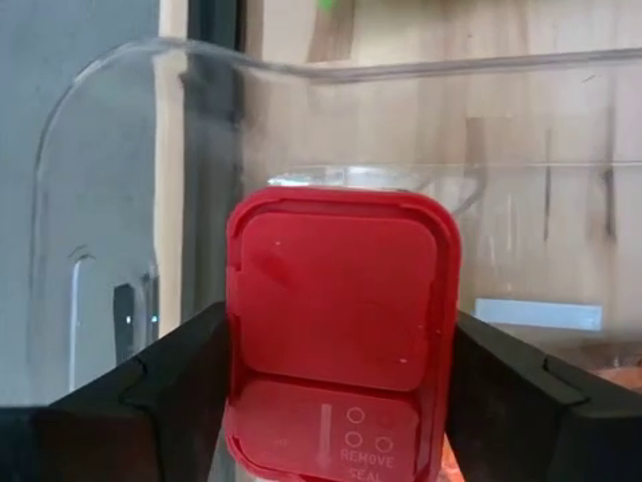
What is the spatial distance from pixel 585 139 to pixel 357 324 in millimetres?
136

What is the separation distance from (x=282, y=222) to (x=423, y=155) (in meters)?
0.11

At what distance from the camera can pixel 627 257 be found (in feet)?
0.55

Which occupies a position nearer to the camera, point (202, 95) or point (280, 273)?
point (280, 273)

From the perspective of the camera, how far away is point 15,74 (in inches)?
51.12

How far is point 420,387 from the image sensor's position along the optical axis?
8.7 centimetres

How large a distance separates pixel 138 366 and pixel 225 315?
0.03 metres

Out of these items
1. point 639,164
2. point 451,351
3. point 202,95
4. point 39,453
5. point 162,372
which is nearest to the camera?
point 39,453

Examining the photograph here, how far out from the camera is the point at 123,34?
1212mm

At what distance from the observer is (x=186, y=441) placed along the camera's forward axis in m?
0.07

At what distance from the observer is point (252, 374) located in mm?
93

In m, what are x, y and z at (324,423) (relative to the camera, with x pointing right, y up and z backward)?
(0.001, -0.038, -0.090)

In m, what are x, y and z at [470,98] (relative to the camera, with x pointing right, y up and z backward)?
(0.060, 0.057, -0.178)

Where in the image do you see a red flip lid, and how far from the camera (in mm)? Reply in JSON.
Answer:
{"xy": [344, 289], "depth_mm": 87}

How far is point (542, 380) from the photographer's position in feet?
0.22

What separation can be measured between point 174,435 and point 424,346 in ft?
0.16

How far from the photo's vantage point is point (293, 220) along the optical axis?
0.288 feet

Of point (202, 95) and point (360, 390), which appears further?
point (202, 95)
